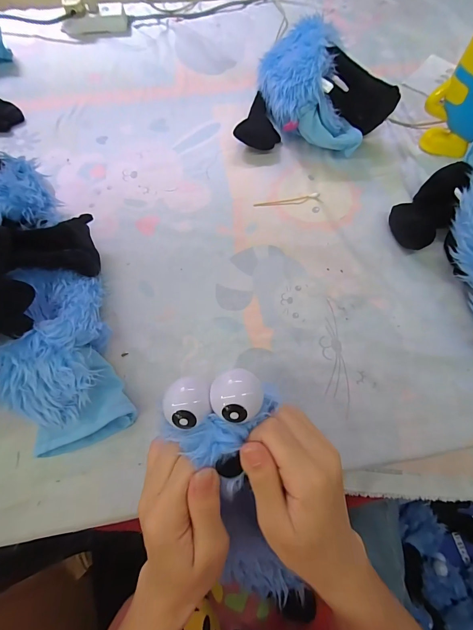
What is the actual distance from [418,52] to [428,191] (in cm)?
42.2

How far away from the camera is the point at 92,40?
0.635m

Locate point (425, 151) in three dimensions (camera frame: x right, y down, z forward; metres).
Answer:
(0.307, -0.266, 0.488)

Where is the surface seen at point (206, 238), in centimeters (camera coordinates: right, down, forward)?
(-4.0, -10.3, 41.2)

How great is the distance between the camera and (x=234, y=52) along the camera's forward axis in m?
0.590

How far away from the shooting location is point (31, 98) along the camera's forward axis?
54.3 centimetres

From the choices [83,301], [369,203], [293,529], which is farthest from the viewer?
[369,203]

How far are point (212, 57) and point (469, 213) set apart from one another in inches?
21.81

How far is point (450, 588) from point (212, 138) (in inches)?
47.88

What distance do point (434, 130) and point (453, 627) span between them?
1130 millimetres

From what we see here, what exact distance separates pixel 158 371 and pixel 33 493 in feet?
0.504

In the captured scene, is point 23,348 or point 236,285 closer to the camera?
point 23,348

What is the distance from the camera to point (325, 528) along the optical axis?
182 millimetres

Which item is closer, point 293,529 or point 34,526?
point 293,529

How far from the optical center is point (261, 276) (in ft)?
1.270

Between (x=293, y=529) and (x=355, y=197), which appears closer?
(x=293, y=529)

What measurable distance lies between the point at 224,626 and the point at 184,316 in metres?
0.332

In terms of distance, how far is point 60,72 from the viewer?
1.901ft

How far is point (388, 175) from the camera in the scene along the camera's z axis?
0.456 metres

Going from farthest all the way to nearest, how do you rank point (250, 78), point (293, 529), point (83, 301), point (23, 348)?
point (250, 78)
point (83, 301)
point (23, 348)
point (293, 529)

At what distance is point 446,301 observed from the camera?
36.6cm

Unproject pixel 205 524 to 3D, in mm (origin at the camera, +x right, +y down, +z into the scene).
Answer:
(-19, 128, 189)

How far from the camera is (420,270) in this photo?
38.6 cm
